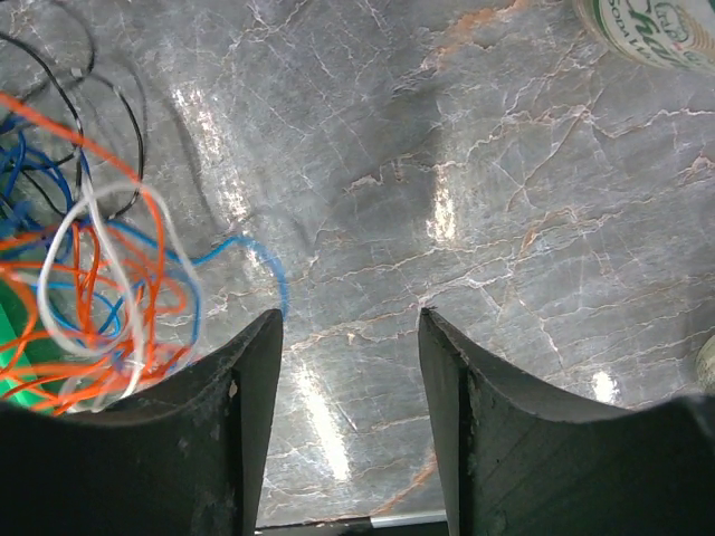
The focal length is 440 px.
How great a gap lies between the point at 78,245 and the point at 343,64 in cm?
14.3

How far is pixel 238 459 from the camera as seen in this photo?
9.4 cm

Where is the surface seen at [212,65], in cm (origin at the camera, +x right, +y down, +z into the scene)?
(-5.3, -7.5, 15.9)

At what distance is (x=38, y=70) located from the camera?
162 mm

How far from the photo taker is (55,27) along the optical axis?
15.5cm

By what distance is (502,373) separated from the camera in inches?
3.60

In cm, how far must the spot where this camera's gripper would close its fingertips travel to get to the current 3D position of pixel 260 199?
7.0

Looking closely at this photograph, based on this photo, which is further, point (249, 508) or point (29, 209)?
point (29, 209)

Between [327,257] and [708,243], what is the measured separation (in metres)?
0.166

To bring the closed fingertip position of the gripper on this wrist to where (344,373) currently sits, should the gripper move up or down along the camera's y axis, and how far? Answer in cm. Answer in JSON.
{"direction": "down", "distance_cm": 3.7}

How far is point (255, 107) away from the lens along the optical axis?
6.55 inches

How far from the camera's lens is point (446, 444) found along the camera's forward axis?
11.0 centimetres

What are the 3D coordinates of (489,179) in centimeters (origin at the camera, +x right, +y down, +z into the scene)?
(5.4, -3.6, 17.7)

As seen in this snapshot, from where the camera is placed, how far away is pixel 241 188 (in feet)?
0.597

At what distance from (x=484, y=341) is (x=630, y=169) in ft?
0.324

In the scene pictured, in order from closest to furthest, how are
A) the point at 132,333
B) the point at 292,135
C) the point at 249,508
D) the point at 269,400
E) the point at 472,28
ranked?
the point at 249,508 → the point at 269,400 → the point at 472,28 → the point at 292,135 → the point at 132,333

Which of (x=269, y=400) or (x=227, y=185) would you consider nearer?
(x=269, y=400)

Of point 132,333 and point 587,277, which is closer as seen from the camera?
point 587,277

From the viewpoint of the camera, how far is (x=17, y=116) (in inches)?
6.71

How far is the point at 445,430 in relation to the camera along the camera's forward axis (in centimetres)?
11.1

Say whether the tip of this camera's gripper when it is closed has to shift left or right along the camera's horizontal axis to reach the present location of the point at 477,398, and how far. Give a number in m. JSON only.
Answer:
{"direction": "right", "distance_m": 0.025}

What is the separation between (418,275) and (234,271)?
0.085 meters

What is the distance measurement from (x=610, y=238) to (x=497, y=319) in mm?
61

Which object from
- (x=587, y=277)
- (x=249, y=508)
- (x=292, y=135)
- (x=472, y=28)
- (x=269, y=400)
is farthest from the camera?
(x=587, y=277)

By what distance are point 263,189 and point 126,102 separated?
0.199 ft

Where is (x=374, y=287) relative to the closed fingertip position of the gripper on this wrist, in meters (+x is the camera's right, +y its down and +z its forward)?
(0.011, -0.009, 0.054)

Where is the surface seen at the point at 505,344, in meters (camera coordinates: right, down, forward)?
(0.075, 0.038, 0.217)
